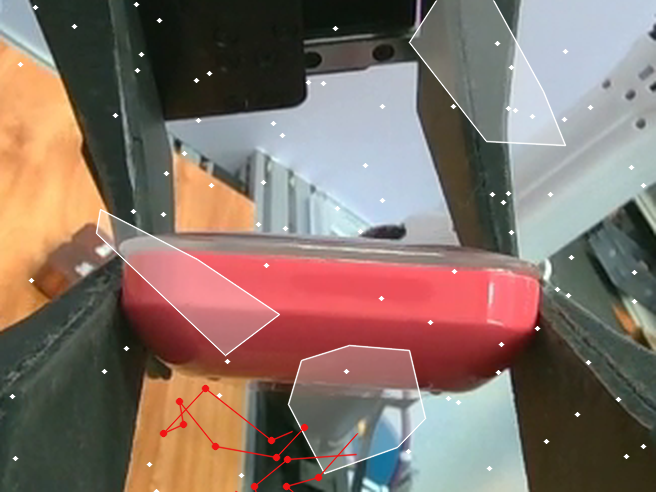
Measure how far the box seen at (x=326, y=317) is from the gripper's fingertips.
3.8cm.
